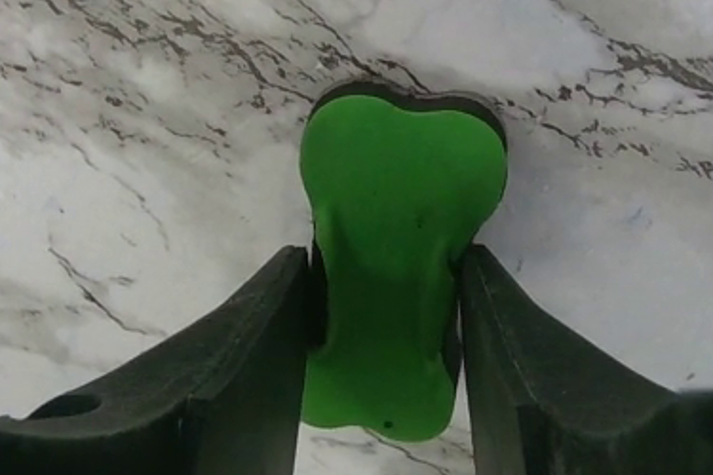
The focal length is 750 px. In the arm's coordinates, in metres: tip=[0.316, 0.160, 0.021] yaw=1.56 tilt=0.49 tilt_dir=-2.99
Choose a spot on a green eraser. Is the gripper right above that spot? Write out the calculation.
Green eraser: at (404, 173)
Where the gripper would land: (385, 262)
Gap right in the picture: about 0.006 m
Gap up in the picture: about 0.023 m
Picture right, in the arm's axes = (cos(yaw), sin(yaw)) = (cos(1.56), sin(1.56)) = (0.011, 1.000)
Picture up, in the arm's axes = (-sin(yaw), cos(yaw)) = (-1.000, 0.011)
Move = gap right * picture right + gap up * picture up = 0.006 * (0.011, 1.000) + 0.023 * (-1.000, 0.011) = (-0.023, 0.006) m
New position = tip + move = (0.316, 0.160) + (-0.023, 0.006) = (0.293, 0.166) m
Length of the move = sqrt((-0.023)^2 + 0.006^2) = 0.024 m
Lined up (within 0.02 m)? 0.024 >= 0.02, so no
